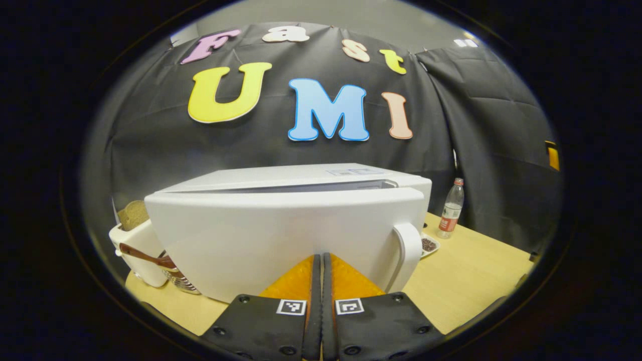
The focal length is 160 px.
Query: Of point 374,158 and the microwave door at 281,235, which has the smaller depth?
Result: The microwave door at 281,235 is closer to the camera.
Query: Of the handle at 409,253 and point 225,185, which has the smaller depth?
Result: The handle at 409,253 is closer to the camera.
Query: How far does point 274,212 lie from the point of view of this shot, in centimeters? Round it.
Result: The camera is 13 cm from point 274,212.
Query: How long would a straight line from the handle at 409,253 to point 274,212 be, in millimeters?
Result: Roughly 134 mm in a straight line.
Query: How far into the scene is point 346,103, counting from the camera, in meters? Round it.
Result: It's about 0.62 m away.
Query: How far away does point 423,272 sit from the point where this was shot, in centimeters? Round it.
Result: Its depth is about 29 cm.
